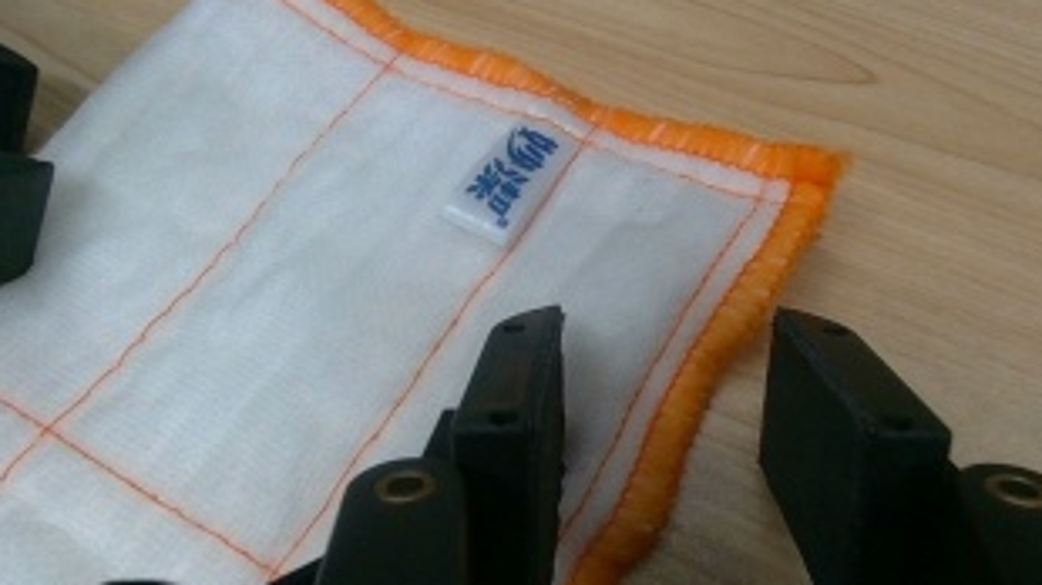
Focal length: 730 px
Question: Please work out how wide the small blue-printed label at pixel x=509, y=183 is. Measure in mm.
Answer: Roughly 14 millimetres.

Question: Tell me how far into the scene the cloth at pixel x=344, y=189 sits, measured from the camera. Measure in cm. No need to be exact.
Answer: Approximately 14 centimetres.

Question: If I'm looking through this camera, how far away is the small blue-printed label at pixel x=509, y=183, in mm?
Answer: About 131 millimetres from the camera.

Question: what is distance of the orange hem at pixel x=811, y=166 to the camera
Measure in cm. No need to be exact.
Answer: I'd estimate 13 centimetres.

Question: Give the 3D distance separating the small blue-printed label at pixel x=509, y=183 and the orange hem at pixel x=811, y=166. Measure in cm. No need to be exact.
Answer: About 5 centimetres.

